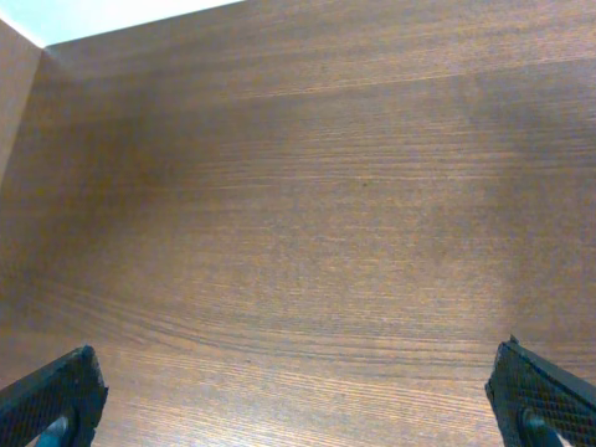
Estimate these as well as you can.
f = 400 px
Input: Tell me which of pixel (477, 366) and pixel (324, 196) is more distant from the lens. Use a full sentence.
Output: Of pixel (477, 366) and pixel (324, 196), the more distant from the viewpoint is pixel (324, 196).
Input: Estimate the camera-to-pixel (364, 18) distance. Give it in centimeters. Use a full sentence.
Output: Measured from the camera, pixel (364, 18) is 43.5 centimetres away.
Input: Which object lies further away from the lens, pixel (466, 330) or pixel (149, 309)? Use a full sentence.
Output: Measured from the camera, the farther of pixel (466, 330) and pixel (149, 309) is pixel (149, 309).
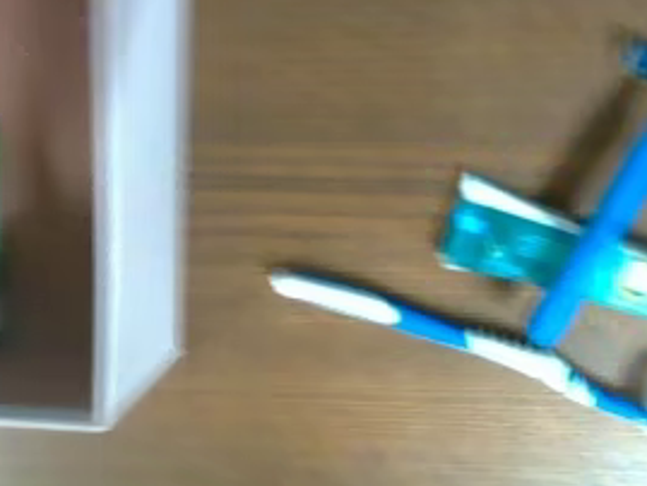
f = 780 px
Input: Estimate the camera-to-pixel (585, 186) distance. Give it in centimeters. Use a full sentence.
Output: Measured from the camera, pixel (585, 186) is 30.9 centimetres away.
